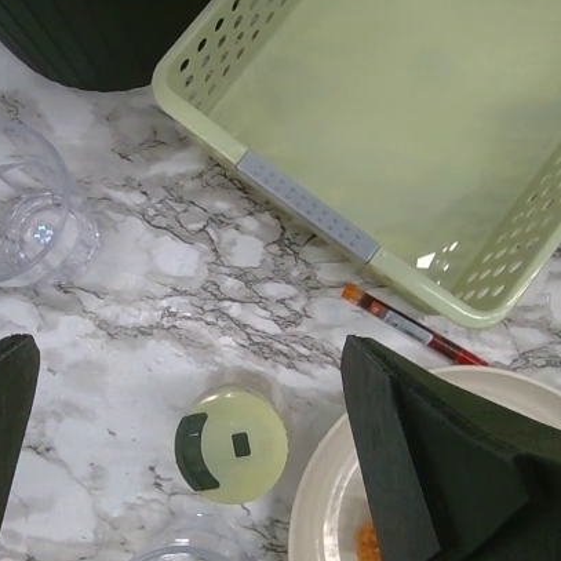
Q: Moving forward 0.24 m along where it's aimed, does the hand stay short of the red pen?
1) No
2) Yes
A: 1)
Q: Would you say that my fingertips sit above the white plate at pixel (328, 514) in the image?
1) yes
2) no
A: 1)
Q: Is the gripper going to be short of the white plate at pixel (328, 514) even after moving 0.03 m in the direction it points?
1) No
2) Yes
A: 1)
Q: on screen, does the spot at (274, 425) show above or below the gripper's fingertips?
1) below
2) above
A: 1)
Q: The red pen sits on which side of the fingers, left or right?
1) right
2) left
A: 1)
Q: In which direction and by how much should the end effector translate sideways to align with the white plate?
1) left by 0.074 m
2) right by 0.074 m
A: 2)
